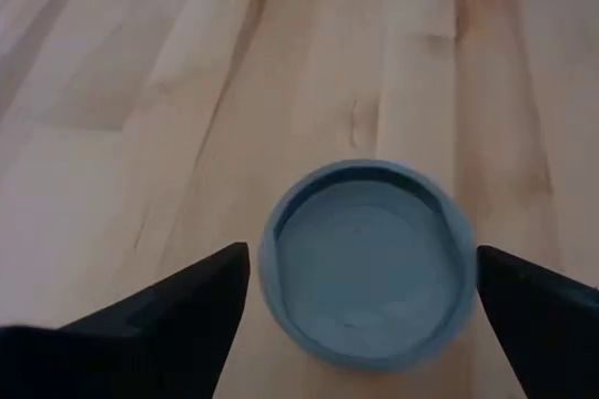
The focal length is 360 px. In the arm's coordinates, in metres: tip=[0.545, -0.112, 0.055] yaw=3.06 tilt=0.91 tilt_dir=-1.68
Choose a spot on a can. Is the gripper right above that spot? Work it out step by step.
Can: at (367, 263)
Spot straight below the gripper: (370, 265)
Offset right in the picture ≈ 0.000 m
Offset up in the picture ≈ 0.001 m
Picture right, in the arm's axes = (cos(yaw), sin(yaw)) = (cos(3.06), sin(3.06)) = (-0.997, 0.082)
Picture up, in the arm's axes = (-sin(yaw), cos(yaw)) = (-0.082, -0.997)
Move = offset right × picture right + offset up × picture up = 0.000 × (-0.997, 0.082) + 0.001 × (-0.082, -0.997) = (0.000, -0.001) m
Target = tip + move = (0.545, -0.112) + (0.000, -0.001) = (0.545, -0.113) m
Distance to move = √(0.000² + (-0.001)²) = 0.001 m
Lined up (within 0.02 m)? 0.001 < 0.02, so yes
